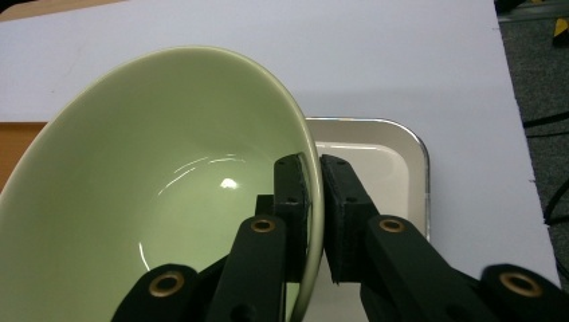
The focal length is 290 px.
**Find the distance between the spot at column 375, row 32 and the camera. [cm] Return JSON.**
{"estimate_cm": 24.1}

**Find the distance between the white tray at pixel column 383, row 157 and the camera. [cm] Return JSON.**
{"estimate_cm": 18.2}

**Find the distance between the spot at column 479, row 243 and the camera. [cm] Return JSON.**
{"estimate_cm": 14.7}

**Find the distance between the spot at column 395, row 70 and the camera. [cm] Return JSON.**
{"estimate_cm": 21.6}

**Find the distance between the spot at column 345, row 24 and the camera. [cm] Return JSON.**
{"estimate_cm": 25.6}

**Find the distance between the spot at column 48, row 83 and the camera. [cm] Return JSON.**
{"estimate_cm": 34.3}

